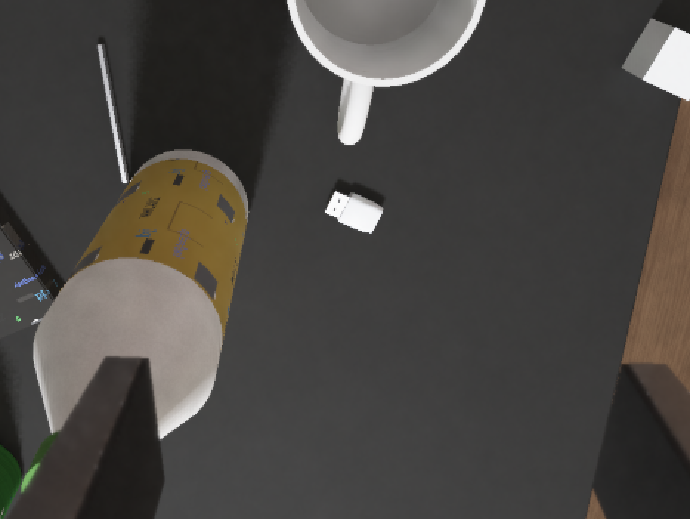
Input: Find the distance between the plug seen at (353, 210) and the camera.
Output: 39.9 cm.
Input: How long would a straight line from the bottle seen at (149, 290) to the cube seen at (671, 58) be?
Output: 27.1 cm.
Input: For this image, determine the depth of the cube seen at (671, 58).
Output: 34.8 cm.
